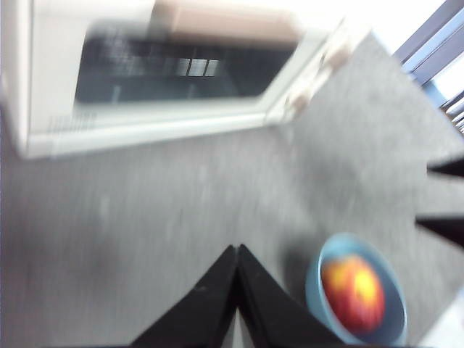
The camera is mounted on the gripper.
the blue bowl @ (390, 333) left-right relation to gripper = right
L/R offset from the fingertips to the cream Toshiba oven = left: 11.1 centimetres
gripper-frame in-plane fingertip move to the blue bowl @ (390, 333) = right: 16.4 centimetres, down: 21.6 centimetres
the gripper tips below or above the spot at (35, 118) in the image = below
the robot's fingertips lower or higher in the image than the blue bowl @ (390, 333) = higher
